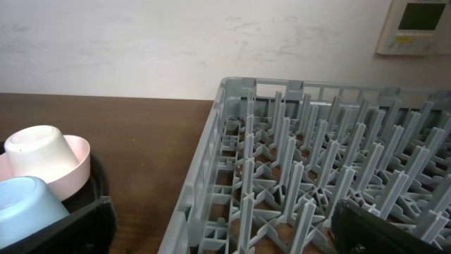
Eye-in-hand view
Operator: Exercise: find the lateral displacement from the fingertips to the small white cup at pixel x=41, y=155. Answer in m. Round it.
Robot: Left 0.22 metres.
Operator: What's the approach distance from the fingertips to the small white cup at pixel x=41, y=155? Answer in m. Round it.
Robot: Around 0.16 metres.
